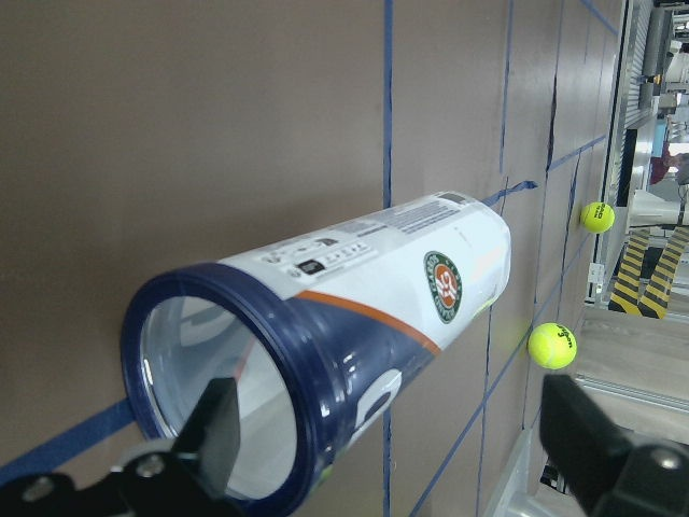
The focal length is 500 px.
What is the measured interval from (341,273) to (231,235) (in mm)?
60

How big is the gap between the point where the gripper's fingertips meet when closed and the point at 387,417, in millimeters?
211

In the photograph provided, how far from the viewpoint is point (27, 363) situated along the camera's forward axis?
14.0 cm

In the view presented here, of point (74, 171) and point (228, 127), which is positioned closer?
point (74, 171)

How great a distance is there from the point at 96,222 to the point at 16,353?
0.042m

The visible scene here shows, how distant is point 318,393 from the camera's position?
5.15 inches

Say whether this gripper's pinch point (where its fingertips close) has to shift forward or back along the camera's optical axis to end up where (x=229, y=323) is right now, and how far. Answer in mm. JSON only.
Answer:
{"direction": "forward", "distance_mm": 21}

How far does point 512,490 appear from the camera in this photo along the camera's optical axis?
78.2 centimetres

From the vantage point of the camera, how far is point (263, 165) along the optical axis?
0.688 ft

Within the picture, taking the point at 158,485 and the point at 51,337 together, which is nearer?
the point at 158,485

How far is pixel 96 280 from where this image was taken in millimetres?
154

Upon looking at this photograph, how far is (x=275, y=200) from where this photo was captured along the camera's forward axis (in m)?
0.220

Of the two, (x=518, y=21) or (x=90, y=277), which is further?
(x=518, y=21)

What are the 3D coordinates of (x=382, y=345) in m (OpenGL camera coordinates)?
(0.009, -0.028, -0.159)

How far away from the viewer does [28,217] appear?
0.135 meters

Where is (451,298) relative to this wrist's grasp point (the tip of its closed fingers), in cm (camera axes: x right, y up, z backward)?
(2.9, 2.1, -4.9)

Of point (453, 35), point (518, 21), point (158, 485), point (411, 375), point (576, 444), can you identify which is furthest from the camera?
point (518, 21)

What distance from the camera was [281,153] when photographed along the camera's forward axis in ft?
0.718

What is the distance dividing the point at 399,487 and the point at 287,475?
29.2 cm

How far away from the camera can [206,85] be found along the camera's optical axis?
0.586ft

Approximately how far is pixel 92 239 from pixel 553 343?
69.1 centimetres

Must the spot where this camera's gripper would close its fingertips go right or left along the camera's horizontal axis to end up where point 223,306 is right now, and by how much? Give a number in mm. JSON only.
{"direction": "left", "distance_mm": 47}

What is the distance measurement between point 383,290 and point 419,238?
4.7cm

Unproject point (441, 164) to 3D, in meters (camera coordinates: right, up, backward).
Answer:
(0.065, 0.068, -0.373)

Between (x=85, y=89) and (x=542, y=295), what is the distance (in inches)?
30.13

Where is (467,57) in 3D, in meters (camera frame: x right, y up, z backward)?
(0.088, 0.153, -0.387)

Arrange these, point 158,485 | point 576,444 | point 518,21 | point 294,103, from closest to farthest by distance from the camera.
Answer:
1. point 158,485
2. point 576,444
3. point 294,103
4. point 518,21
